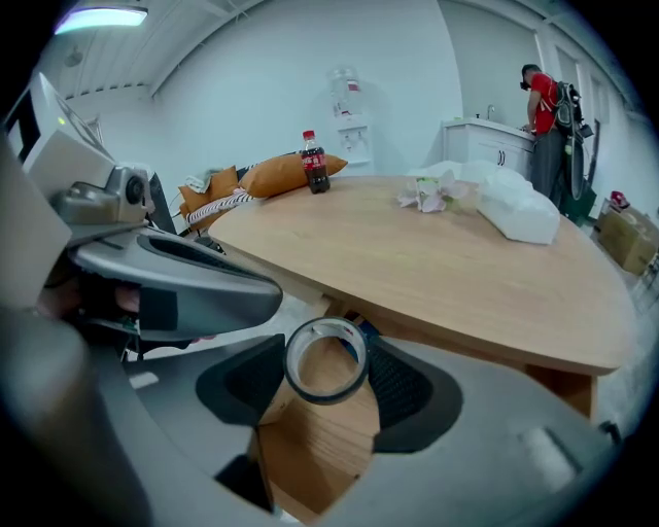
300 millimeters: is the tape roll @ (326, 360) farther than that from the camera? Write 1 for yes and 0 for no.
0
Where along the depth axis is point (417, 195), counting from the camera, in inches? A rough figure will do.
About 8 inches.
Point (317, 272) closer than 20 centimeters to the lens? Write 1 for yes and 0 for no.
1
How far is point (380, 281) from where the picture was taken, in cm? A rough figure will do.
About 12 centimeters.
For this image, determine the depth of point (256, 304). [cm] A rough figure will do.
About 8 centimeters.
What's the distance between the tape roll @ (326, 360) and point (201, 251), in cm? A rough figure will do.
About 18 centimeters.
